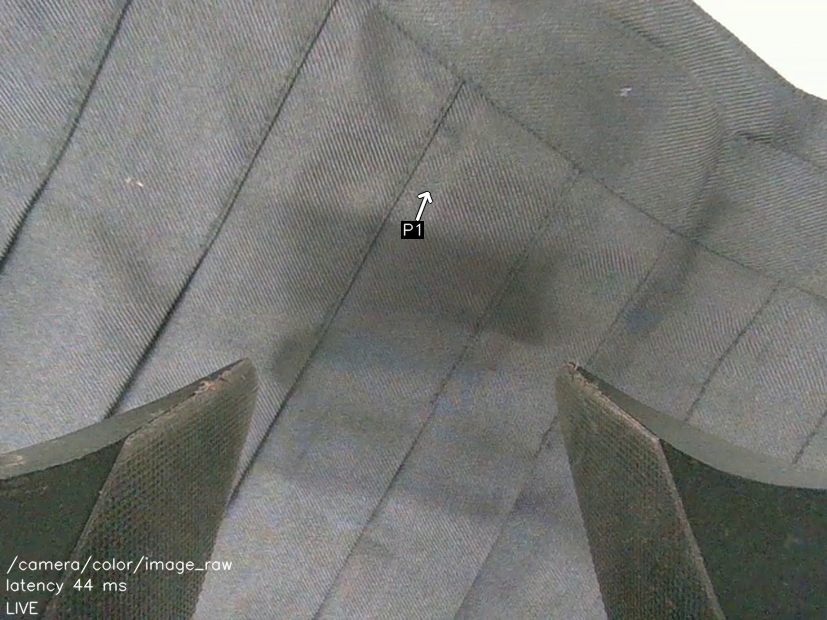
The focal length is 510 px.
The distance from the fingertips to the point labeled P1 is 0.054 metres.
